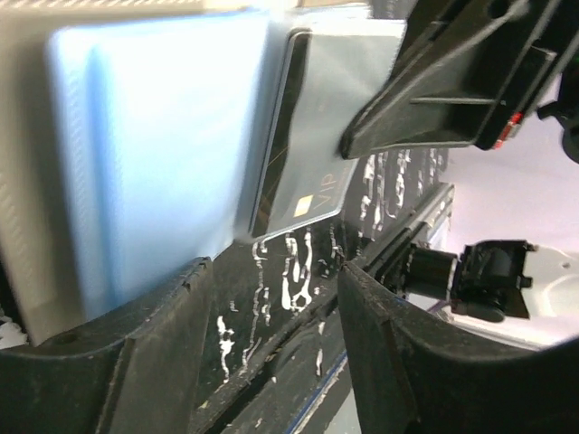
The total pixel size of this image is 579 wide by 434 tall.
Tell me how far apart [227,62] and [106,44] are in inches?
1.47

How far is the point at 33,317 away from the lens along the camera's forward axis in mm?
123

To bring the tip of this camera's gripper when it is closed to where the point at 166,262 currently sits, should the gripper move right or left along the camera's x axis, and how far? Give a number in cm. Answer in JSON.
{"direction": "left", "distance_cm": 3.5}

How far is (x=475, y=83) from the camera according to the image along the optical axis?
0.618 feet

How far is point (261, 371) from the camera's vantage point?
0.865 ft

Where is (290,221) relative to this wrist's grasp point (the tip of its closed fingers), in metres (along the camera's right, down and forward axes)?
(0.007, -0.017, 0.032)

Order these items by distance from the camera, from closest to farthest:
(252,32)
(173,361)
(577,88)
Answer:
1. (173,361)
2. (252,32)
3. (577,88)

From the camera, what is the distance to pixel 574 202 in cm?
64.5

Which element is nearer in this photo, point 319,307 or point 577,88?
point 577,88

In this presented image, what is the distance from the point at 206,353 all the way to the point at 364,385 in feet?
0.425

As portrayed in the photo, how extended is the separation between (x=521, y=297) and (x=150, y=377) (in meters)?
0.438

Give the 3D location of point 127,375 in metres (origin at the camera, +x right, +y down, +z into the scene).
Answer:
(-0.027, 0.026, 0.063)

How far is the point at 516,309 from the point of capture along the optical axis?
1.396 ft

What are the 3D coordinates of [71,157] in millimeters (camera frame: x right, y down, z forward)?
(-53, -14, 92)

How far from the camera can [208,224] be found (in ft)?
0.472

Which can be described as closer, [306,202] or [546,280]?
[306,202]

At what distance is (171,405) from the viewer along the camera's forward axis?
9.0 cm

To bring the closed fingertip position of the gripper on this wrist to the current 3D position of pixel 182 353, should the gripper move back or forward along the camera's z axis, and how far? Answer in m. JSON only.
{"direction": "back", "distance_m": 0.050}

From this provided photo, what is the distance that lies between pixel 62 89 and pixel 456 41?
0.147 m

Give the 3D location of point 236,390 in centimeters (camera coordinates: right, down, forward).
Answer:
(-3.3, 10.9, 24.3)

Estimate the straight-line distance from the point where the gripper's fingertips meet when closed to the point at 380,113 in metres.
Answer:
0.077

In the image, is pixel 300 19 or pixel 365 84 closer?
pixel 300 19

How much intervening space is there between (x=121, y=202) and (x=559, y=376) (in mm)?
100

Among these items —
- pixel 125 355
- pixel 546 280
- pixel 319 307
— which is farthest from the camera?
pixel 546 280

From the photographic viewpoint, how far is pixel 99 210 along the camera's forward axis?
10.3cm

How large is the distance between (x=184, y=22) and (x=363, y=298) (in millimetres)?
83

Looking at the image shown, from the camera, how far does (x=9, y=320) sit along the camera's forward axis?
4.75 inches
